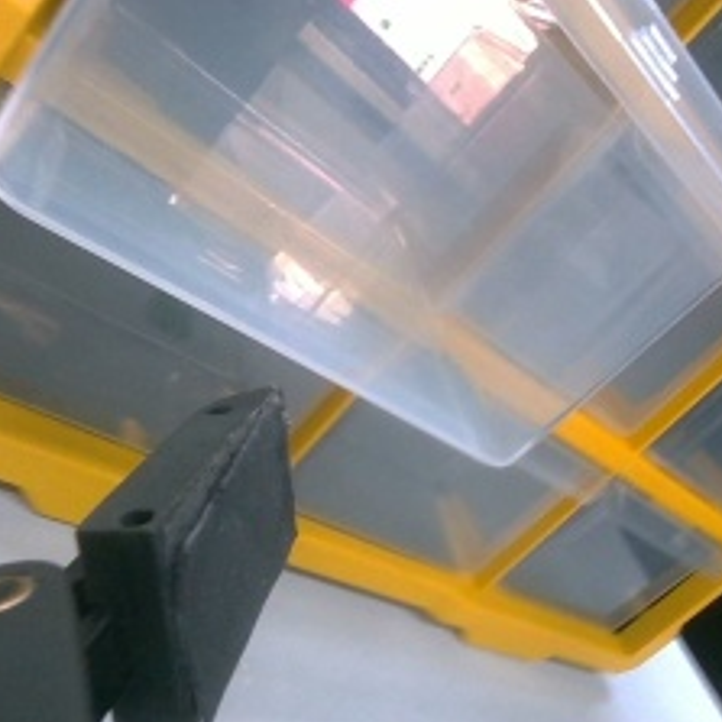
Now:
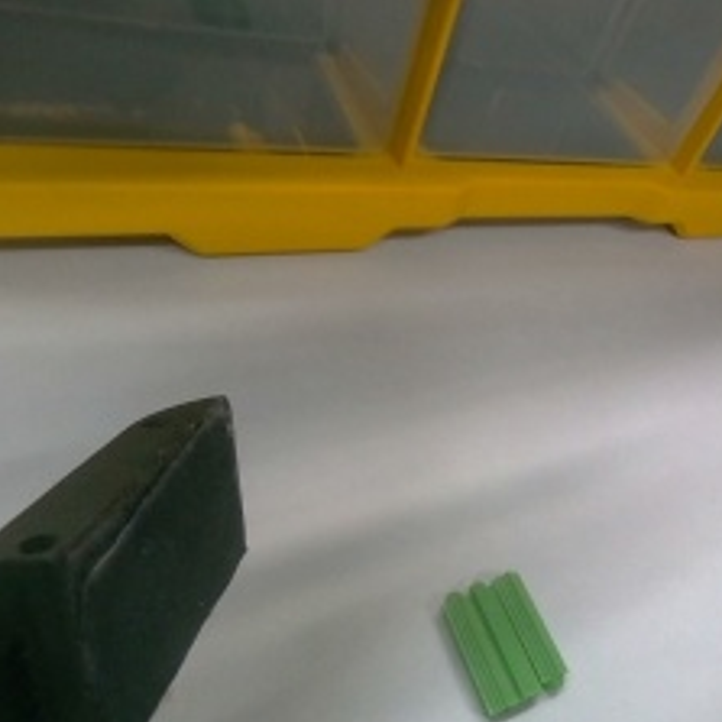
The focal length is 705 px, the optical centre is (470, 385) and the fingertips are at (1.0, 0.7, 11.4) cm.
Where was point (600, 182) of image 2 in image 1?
[407, 573]
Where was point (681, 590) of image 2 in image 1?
out of view
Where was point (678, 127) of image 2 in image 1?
[489, 549]
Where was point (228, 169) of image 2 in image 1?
[99, 455]
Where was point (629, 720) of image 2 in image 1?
out of view
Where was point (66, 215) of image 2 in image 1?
out of view
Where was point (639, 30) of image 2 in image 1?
[478, 468]
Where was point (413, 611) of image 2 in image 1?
out of view
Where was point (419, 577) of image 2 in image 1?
out of view
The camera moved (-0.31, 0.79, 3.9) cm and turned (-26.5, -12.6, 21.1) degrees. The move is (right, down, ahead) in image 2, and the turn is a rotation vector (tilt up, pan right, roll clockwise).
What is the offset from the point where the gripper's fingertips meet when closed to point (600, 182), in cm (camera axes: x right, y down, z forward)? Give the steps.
Same point in image 1: (407, 573)
Lens distortion: small
With the camera's turn undone = (407, 573) rotated by (26.5, 12.6, -21.1) degrees = (573, 228)
Disparity in y = 228 − 182 = 46 px
Pixels from centre = 228 − 385 = -157 px
Depth = (focal length × move down − pixels from centre × move ahead) / disparity = (705 × 0.79 − (-157) × 3.9) / 46 = (556.95 − (-612.3)) / 46 = 1169.25 / 46 = 25.4 cm
Right of the camera = (x − centre x) × depth / focal length = (600 − 470) × 25.4 / 705 = 4.7 cm
Down from the camera = (y − centre y) × depth / focal length = (182 − 385) × 25.4 / 705 = -7.3 cm
From the fingertips = (right, down, depth) − fingertips = (4.7, -7.3, 25.4) − (1.0, 0.7, 11.4) = (3.7, -8.0, 14.0) cm
Between the fingers? no
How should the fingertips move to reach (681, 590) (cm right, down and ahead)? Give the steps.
Same point in image 1: out of view, so can't triangulate
Depth by eye ≈ 17.4 cm
Right of the camera = (x − centre x) × depth / focal length = (681 − 470) × 17.4 / 705 = 5.2 cm
Down from the camera = (y − centre y) × depth / focal length = (590 − 385) × 17.4 / 705 = 5.1 cm
From the fingertips = (right, down, depth) − fingertips = (5.2, 5.1, 17.4) − (1.0, 0.7, 11.4) = (4.2, 4.4, 6.0) cm
Between the fingers? no
